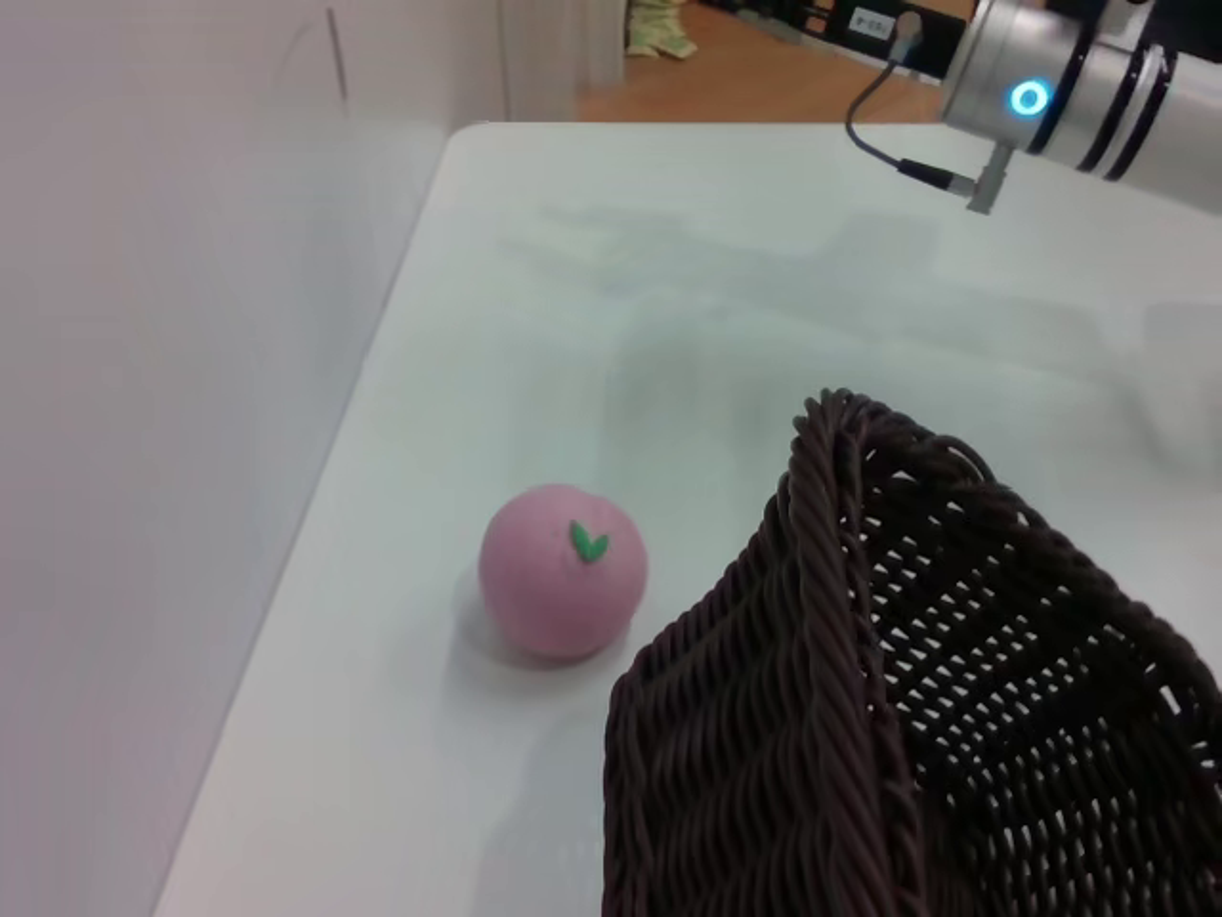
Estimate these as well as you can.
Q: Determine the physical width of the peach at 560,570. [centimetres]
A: Probably around 6.2 cm.
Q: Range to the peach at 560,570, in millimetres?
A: Around 417 mm.
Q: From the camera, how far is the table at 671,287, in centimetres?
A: It's roughly 62.7 cm from the lens.
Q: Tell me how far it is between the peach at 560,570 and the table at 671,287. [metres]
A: The distance is about 0.254 m.
